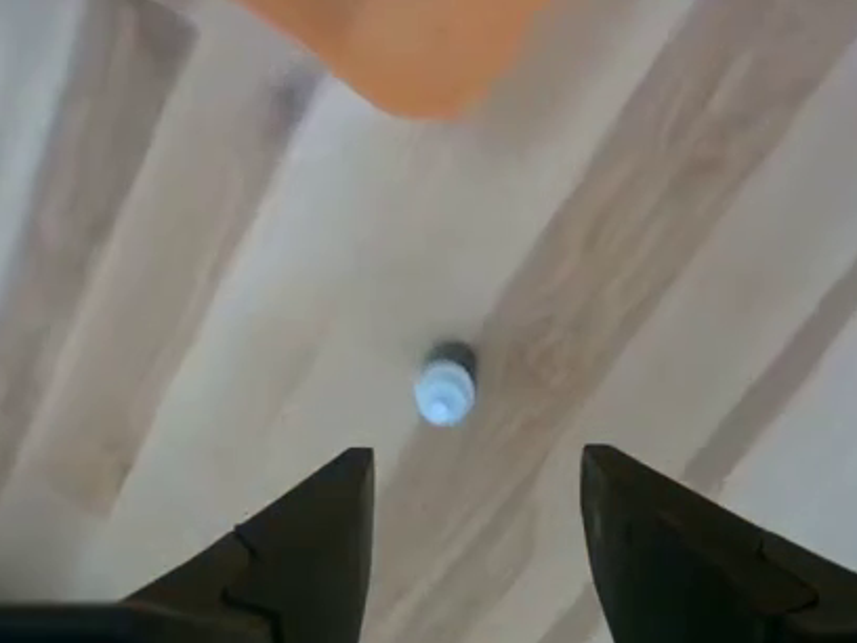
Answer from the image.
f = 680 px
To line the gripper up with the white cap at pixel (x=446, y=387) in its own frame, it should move 3 mm left and 22 mm down.
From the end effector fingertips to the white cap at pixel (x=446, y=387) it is 97 mm.
